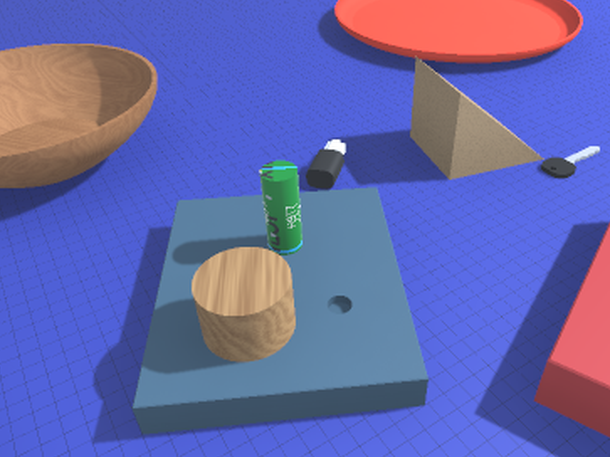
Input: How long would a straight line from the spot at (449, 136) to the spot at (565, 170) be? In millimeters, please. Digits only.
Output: 81
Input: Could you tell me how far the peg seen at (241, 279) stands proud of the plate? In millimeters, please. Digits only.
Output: 27
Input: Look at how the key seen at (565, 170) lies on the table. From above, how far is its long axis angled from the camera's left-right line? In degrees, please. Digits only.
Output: 32
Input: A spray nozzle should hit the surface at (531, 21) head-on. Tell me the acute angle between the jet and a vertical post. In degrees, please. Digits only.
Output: 0
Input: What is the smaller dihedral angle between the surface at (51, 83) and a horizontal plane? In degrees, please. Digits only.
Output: 46
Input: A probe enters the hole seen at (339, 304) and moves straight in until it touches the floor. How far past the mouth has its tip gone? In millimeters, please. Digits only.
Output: 5
